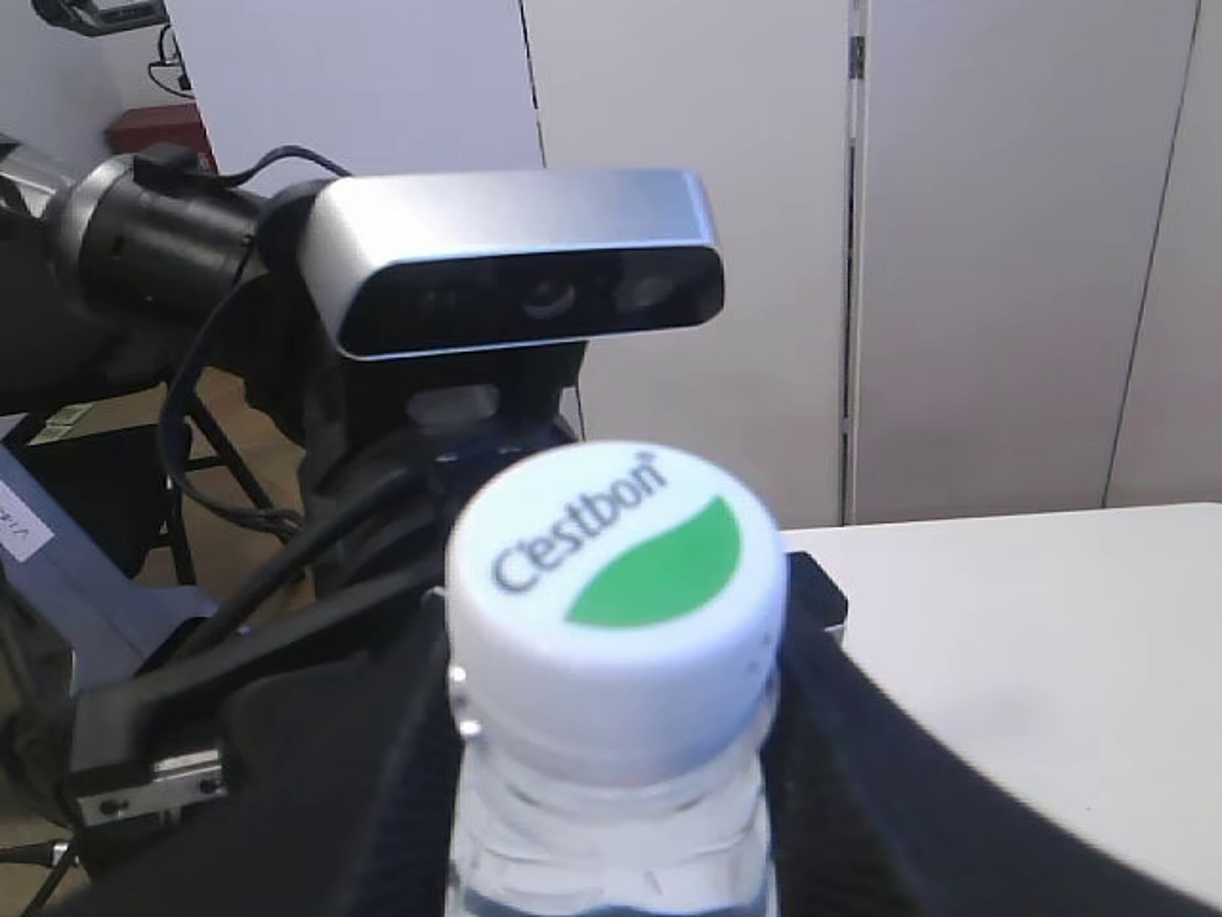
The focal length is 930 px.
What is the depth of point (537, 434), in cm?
21.7
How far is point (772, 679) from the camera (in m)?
0.10
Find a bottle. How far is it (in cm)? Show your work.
Position in the image: (617, 568)
Edges: (449, 680), (774, 680)
Size in the image = 774 - 449 = 325 px
True size ~ 3.3 cm
Depth = focal length * true size / size in the image = 930 * 3.3 / 325 = 9.4 cm
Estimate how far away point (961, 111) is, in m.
1.11
